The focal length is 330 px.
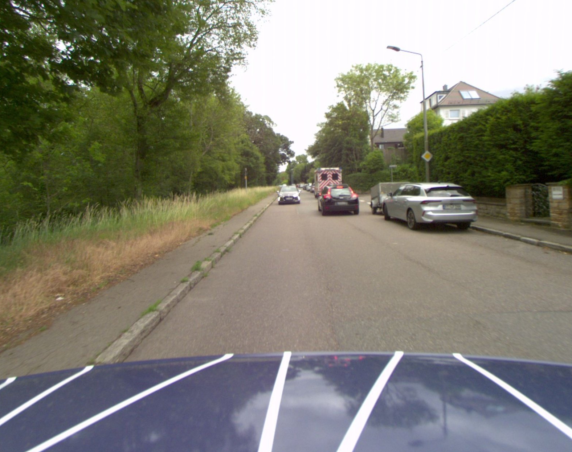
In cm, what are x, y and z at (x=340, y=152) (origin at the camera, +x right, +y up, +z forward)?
(731, 966, 4256)

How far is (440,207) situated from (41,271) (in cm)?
939

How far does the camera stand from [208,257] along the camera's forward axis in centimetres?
767

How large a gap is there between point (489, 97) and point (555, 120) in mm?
34656

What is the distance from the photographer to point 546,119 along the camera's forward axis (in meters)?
8.55

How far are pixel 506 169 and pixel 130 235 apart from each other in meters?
11.8

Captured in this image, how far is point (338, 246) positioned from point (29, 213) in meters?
19.3

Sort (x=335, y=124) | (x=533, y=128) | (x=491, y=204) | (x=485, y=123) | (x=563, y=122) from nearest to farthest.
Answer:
(x=563, y=122)
(x=533, y=128)
(x=485, y=123)
(x=491, y=204)
(x=335, y=124)

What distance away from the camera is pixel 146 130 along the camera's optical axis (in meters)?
14.3

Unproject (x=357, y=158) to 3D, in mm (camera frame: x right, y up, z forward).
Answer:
(9133, 8563, 40793)

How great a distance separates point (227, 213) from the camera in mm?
16203

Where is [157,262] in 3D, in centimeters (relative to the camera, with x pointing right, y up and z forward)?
(-277, -75, 736)

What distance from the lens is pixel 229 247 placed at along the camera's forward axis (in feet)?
28.5

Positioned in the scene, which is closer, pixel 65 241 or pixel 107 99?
pixel 107 99

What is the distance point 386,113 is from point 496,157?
26.7 meters

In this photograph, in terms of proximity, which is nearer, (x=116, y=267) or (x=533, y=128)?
(x=116, y=267)

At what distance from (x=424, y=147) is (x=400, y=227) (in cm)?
740

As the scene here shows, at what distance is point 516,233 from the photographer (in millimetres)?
9248

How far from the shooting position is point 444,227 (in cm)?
1157

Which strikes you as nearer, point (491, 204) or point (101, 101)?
point (101, 101)

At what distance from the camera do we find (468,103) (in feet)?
117

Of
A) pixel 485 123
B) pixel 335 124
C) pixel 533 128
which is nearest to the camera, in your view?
pixel 533 128

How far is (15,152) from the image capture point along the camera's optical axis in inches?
231
